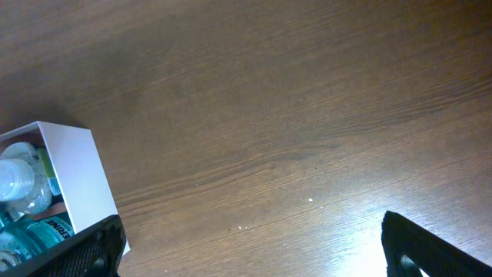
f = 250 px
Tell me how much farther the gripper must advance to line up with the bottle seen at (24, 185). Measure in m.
0.138 metres.
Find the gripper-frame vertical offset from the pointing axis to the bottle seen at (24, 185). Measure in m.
Down 0.080 metres.
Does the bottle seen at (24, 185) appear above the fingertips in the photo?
Yes.
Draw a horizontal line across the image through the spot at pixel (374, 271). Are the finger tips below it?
No.
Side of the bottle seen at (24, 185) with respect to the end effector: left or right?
Left.
